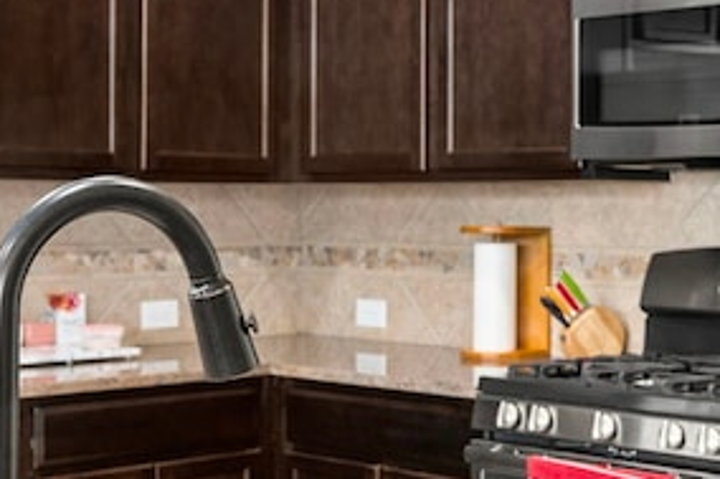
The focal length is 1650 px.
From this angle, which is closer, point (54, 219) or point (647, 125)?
point (54, 219)

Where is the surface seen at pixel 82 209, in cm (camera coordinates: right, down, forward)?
(-21, -2, 124)

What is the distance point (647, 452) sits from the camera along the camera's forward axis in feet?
10.3

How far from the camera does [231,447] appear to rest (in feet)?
13.6

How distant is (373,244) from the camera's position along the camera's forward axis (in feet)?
15.9

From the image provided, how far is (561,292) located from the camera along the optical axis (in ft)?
13.7

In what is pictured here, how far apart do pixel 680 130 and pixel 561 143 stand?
40 cm

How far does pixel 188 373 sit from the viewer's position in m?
4.08

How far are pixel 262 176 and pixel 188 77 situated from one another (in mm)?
352

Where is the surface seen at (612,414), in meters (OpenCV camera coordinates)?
(0.50, 0.34, 3.22)

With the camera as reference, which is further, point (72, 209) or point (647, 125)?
point (647, 125)

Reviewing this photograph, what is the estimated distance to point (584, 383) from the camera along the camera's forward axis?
3.34 metres

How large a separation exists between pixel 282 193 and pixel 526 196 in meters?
0.96

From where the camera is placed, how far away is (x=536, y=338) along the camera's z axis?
14.2 ft

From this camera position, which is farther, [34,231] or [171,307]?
[171,307]

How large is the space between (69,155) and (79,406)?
68 centimetres

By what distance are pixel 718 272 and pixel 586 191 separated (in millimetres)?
513

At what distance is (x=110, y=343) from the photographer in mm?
4358

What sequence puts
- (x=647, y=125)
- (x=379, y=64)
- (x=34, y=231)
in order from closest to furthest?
(x=34, y=231), (x=647, y=125), (x=379, y=64)

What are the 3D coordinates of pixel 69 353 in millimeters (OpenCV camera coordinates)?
(-721, 285, 4150)

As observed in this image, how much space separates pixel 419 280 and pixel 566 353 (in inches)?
26.7

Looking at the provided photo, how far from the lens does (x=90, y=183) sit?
1258 millimetres

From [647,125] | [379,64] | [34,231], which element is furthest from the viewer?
[379,64]
